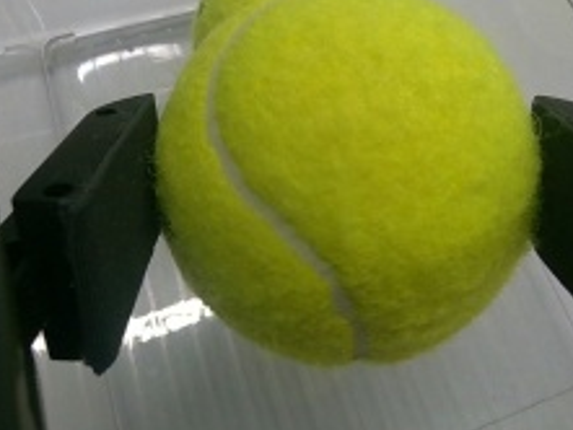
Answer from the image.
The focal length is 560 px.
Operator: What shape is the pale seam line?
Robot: It is a smooth, curving line that bends down across the felt.
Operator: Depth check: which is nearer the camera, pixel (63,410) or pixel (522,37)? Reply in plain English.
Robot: That's pixel (63,410).
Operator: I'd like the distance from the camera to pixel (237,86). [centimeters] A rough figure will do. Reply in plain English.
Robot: Depth: 9 centimeters.
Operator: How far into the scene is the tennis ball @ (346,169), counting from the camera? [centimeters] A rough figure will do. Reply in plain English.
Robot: 8 centimeters.
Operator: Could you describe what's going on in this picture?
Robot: A black two-fingered gripper has a finger on either side of a bright yellow-green tennis ball, which fills much of the view. Something of a similar colour peeks out from behind it at the top. Underneath is a pale, shiny surface that looks like clear plastic, with bright reflections on it.
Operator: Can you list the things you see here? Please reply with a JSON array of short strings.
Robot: ["tennis ball in the gripper", "yellow-green object partly hidden behind the ball", "black gripper fingers", "clear, shiny plastic surface"]
